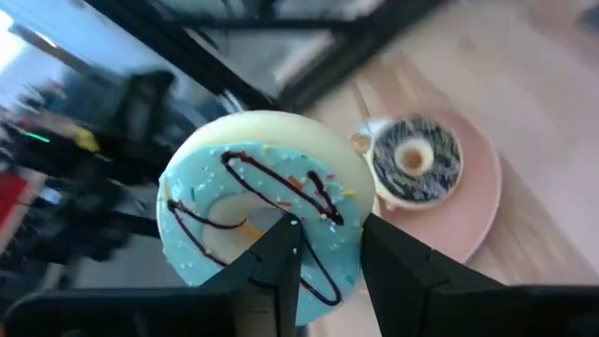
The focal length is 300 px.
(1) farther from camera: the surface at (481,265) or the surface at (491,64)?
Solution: The surface at (491,64).
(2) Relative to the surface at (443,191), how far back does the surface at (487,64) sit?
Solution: 6.0 centimeters.
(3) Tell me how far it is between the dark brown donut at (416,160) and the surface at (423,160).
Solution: 0.6 centimeters.
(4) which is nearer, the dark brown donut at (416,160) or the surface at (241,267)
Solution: The surface at (241,267).
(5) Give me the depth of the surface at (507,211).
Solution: 23.7 centimeters.
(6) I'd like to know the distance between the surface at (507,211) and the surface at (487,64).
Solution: 16.2 centimeters.
